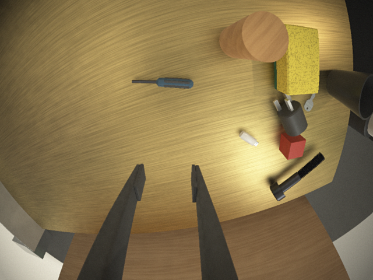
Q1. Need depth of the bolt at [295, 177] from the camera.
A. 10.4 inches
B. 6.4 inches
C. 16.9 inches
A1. A

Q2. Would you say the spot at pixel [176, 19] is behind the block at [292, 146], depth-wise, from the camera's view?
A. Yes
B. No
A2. B

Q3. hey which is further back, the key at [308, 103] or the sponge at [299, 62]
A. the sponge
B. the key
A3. B

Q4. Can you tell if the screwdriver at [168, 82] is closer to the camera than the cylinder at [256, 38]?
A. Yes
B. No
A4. B

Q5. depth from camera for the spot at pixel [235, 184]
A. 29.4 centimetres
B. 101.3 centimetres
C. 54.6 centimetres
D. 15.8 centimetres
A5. A

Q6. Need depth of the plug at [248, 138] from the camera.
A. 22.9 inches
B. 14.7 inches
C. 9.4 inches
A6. C

